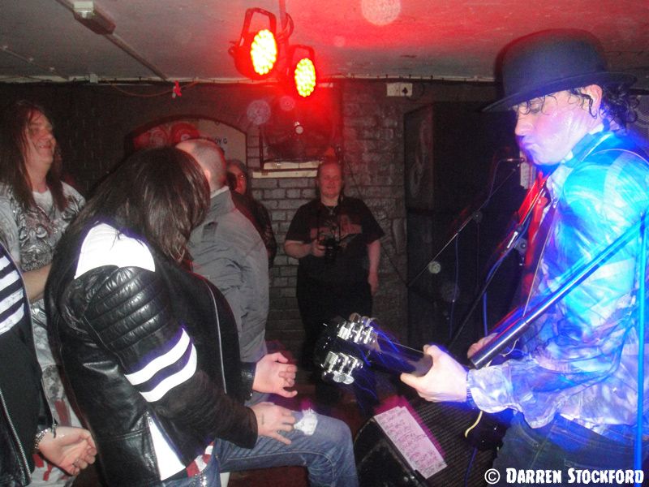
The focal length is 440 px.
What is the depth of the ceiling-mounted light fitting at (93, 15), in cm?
273.1
